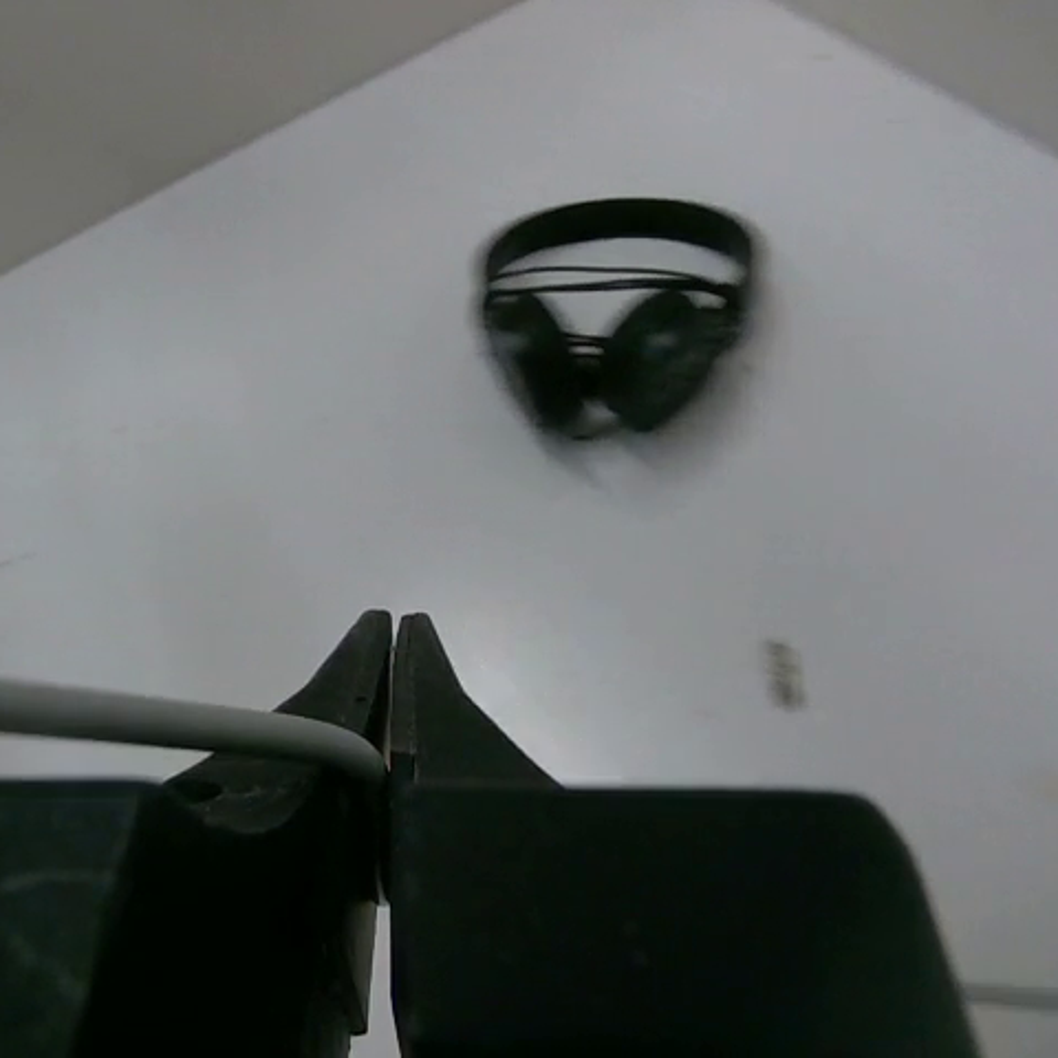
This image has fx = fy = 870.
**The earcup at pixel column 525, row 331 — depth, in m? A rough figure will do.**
0.42m.

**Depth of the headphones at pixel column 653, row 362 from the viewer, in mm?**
392mm.

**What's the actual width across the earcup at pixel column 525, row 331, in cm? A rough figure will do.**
3cm.

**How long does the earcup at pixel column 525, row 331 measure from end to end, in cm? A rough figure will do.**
7cm.

